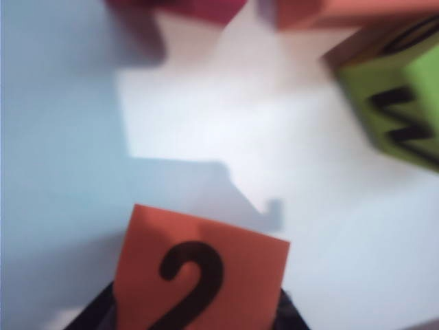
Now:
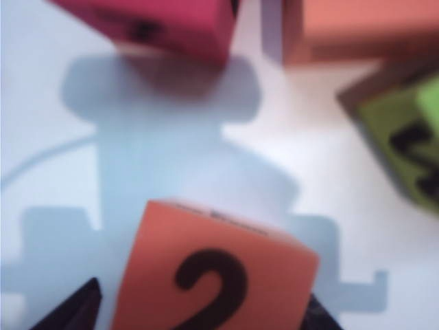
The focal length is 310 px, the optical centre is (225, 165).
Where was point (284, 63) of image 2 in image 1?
[279, 26]
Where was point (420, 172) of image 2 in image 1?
[393, 126]
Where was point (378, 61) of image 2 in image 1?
[357, 25]
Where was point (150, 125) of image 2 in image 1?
[148, 89]
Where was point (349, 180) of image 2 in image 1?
[329, 132]
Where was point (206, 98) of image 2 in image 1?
[202, 61]
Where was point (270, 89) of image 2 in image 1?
[263, 51]
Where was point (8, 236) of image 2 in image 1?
[4, 210]
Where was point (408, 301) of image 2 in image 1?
[370, 225]
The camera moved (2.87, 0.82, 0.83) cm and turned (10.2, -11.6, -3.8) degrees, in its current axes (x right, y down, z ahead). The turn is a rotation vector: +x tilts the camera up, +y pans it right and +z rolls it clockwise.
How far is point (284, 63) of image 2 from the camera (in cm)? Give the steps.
Same point in image 1: (279, 26)
Lens distortion: small
Without the rotation = (279, 26) rotated by (-10.2, 11.6, 3.8) degrees = (349, 88)
Shift in x = 349 - 284 = 65 px
Pixels from centre = 349 - 225 = 124 px
Depth = (focal length × move right - pixels from centre × move ahead) / shift = (310 × 2.87 - 124 × 0.83) / 65 = (889.7 - 102.92) / 65 = 786.78 / 65 = 12.1 cm
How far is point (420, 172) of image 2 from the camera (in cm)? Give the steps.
Same point in image 1: (393, 126)
Lens distortion: small
Without the rotation = (393, 126) rotated by (-10.2, 11.6, 3.8) degrees = (486, 195)
Shift in x = 486 - 420 = 66 px
Pixels from centre = 486 - 225 = 261 px
Depth = (focal length × move right - pixels from centre × move ahead) / shift = (310 × 2.87 - 261 × 0.83) / 66 = (889.7 - 216.63) / 66 = 673.07 / 66 = 10.2 cm
